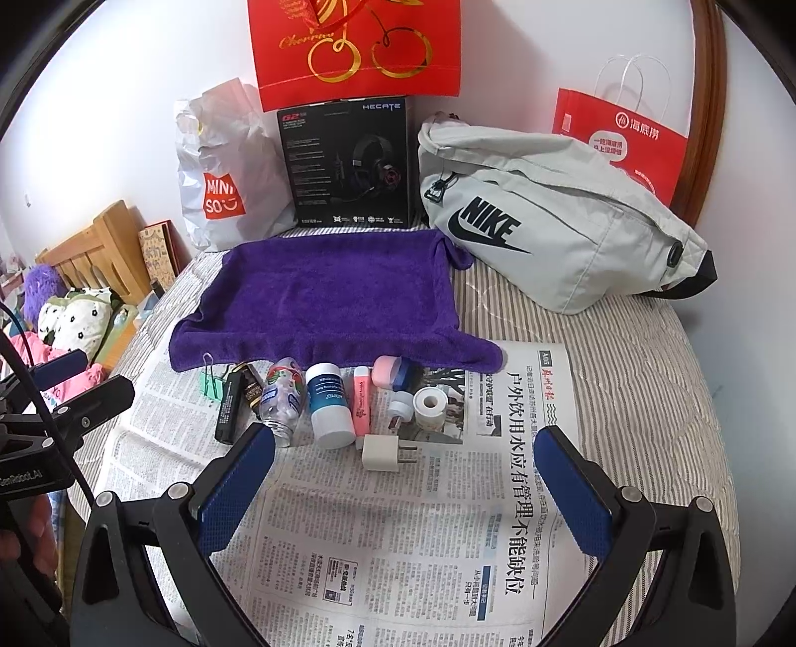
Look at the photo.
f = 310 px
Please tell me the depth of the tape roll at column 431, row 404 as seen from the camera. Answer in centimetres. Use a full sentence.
The camera is separated from the tape roll at column 431, row 404 by 27 cm.
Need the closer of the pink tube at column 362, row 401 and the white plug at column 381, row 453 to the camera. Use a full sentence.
Measured from the camera, the closer of the pink tube at column 362, row 401 and the white plug at column 381, row 453 is the white plug.
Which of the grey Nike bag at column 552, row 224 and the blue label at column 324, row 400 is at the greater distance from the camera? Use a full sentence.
When the grey Nike bag at column 552, row 224 and the blue label at column 324, row 400 are compared by camera distance, the farther is the grey Nike bag.
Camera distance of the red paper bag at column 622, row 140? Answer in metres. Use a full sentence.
The red paper bag at column 622, row 140 has a depth from the camera of 0.30 m.
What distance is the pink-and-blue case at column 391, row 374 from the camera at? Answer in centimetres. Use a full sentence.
Relative to the camera, the pink-and-blue case at column 391, row 374 sits at a depth of 29 cm.
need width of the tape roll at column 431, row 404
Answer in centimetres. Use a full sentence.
The physical width of the tape roll at column 431, row 404 comes out to 3 cm.
